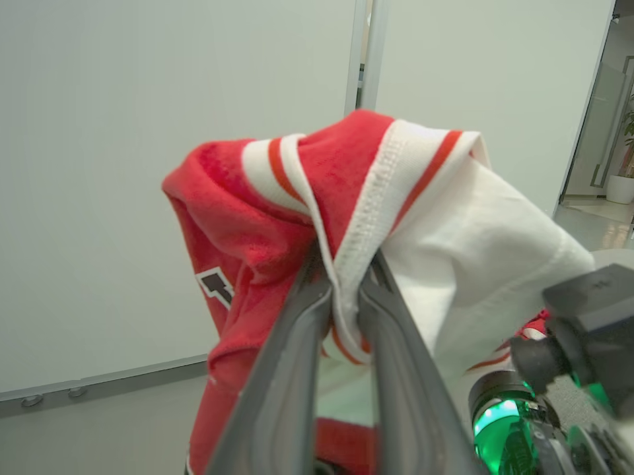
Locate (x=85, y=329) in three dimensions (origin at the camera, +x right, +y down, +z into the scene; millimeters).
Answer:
(-467, 186, 674)

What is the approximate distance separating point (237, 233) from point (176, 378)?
877 mm

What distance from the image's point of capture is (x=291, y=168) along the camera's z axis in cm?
8.3

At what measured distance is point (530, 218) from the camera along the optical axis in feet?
0.316

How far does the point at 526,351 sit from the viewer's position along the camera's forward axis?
0.312 feet

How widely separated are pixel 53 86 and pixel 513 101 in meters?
1.181

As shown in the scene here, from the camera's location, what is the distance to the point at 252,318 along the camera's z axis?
0.309 ft

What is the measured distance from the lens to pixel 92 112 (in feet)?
1.834

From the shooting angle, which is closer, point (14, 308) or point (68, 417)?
point (14, 308)

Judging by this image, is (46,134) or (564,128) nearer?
(46,134)

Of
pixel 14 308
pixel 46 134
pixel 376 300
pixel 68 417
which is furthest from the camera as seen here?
pixel 68 417

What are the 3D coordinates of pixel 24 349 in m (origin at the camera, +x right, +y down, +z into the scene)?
(-0.564, 0.217, 0.637)

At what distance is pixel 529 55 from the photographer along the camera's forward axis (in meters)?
0.966

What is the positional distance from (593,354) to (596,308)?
12 mm

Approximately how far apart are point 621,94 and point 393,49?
4982mm

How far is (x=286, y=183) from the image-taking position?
0.084 meters

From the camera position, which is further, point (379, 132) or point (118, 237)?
point (118, 237)

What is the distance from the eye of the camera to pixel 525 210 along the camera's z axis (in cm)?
9.6

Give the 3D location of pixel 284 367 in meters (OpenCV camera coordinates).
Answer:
(-0.006, 0.025, 0.063)

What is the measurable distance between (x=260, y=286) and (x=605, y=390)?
0.320ft

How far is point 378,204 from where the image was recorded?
0.271ft

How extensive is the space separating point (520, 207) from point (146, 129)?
658 millimetres

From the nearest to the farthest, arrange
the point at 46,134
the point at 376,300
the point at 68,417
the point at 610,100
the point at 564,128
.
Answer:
the point at 376,300
the point at 46,134
the point at 68,417
the point at 564,128
the point at 610,100
